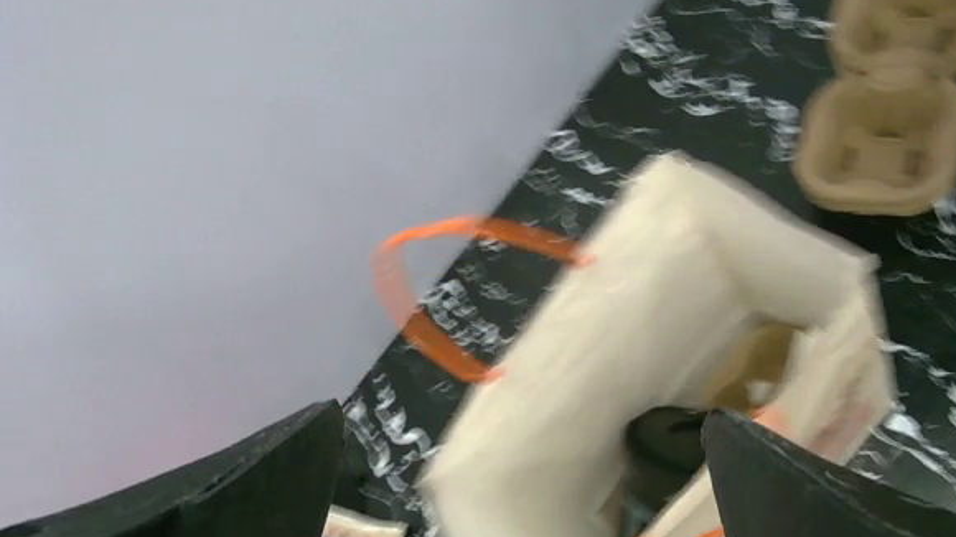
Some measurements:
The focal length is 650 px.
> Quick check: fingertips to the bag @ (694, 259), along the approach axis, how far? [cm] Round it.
21
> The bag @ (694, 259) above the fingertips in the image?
yes
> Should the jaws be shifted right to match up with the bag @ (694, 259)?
yes
